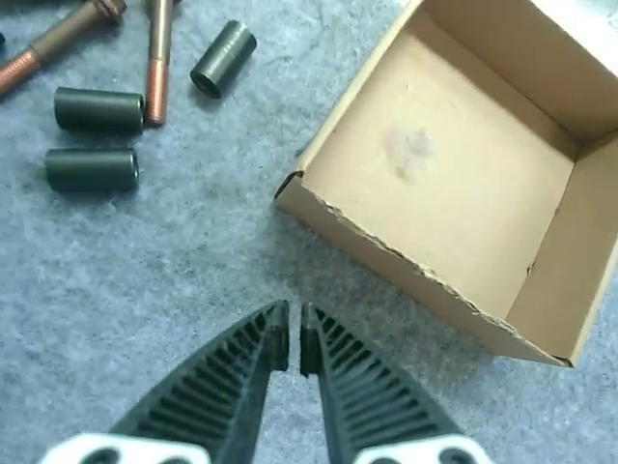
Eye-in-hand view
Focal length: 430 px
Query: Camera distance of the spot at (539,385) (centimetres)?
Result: 25 cm
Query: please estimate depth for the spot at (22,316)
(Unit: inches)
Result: 7 in
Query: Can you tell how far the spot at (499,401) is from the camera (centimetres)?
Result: 24 cm
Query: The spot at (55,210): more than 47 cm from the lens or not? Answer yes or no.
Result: No
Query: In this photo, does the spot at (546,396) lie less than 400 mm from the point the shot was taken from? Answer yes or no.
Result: Yes
